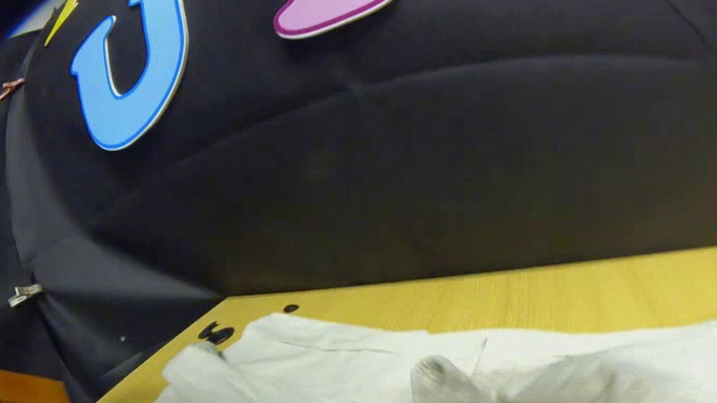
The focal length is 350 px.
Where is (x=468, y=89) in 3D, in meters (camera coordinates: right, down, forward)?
(0.126, -0.161, 0.383)

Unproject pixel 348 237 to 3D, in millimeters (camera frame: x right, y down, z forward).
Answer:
(-17, 65, 546)

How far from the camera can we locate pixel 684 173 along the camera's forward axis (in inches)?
12.03

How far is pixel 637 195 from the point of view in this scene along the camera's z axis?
13.84 inches

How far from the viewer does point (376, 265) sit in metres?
0.56

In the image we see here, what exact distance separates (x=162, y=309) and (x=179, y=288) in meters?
0.13

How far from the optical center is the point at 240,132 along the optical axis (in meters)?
0.52

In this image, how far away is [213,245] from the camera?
2.156 ft

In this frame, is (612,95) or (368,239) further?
(368,239)

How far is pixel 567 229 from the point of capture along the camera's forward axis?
0.41 m

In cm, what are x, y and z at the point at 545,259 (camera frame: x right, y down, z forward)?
(27.7, 9.0, 44.5)

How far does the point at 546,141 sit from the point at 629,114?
0.12 metres

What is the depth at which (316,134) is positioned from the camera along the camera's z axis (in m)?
0.48

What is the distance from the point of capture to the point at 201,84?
503 mm

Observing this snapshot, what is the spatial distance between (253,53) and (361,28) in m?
0.17

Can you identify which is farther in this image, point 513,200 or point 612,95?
point 513,200

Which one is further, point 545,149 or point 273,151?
point 273,151

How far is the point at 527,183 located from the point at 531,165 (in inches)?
1.18

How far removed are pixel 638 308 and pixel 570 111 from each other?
28.5 cm

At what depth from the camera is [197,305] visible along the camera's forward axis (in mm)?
808

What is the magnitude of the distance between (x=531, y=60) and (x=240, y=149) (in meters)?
0.44
